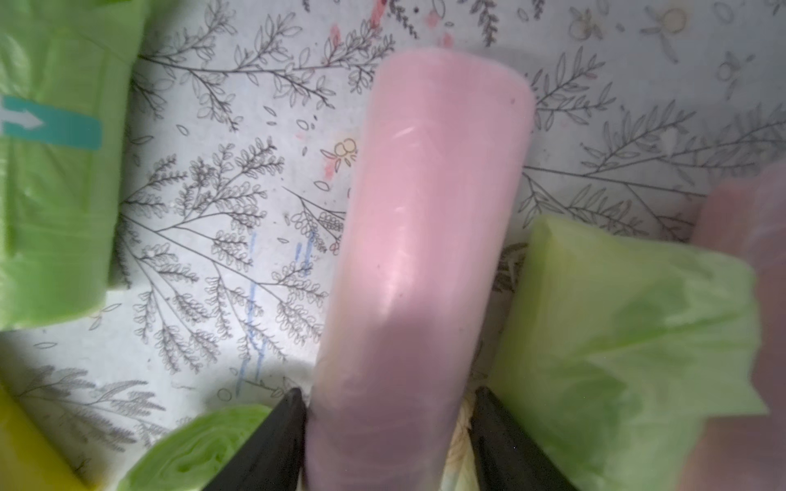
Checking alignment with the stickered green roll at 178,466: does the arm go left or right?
Pretty sure it's left.
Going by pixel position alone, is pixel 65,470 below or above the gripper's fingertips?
In the image, pixel 65,470 is below the gripper's fingertips.
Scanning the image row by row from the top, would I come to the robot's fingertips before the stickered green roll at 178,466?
Yes.
